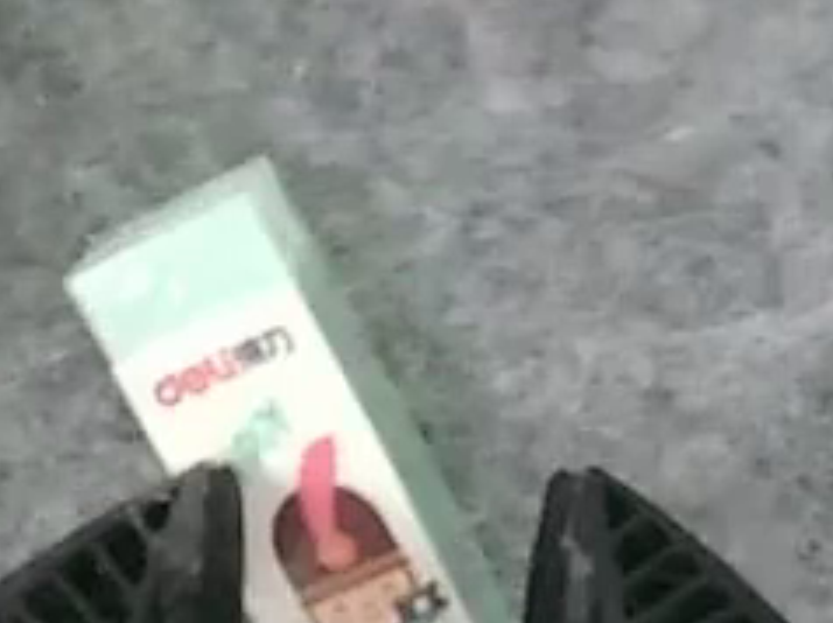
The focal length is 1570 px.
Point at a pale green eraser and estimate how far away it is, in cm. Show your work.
Position in the image: (239, 351)
Endpoints: (247, 594), (443, 485)
Size in the image = √((443 - 247)² + (594 - 485)²) = 224 px
True size ≈ 1.8 cm
Distance = focal length × true size / size in the image = 1570 × 1.8 / 224 = 12.6 cm
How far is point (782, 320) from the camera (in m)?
0.13
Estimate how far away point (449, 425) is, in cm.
13.4
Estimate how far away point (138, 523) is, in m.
0.12
